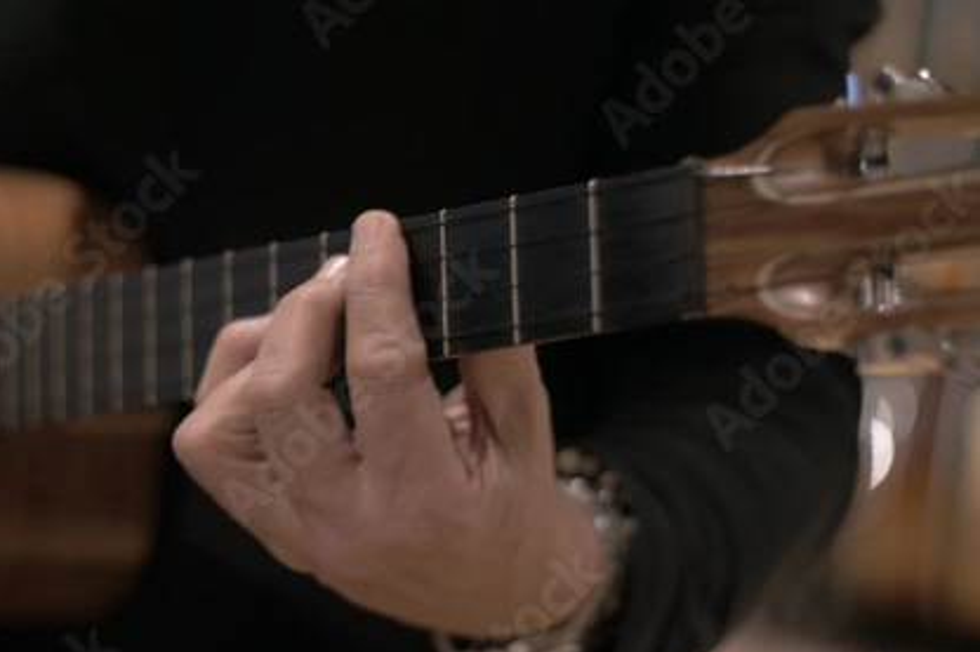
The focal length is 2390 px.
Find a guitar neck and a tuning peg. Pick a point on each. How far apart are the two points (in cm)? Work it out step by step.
Guitar neck: pixel (448, 264), depth ≈ 92.4 cm
Tuning peg: pixel (908, 85), depth ≈ 82.3 cm
Difference in the image plane ≈ 16.6 cm
Depth difference = 92.4 − 82.3 = 10.1 cm
Distance = √(difference in the image plane² + depth difference²) = √(16.6² + 10.1²) = 19.4 cm
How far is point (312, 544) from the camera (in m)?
0.985
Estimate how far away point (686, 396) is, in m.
1.077
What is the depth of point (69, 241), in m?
1.210
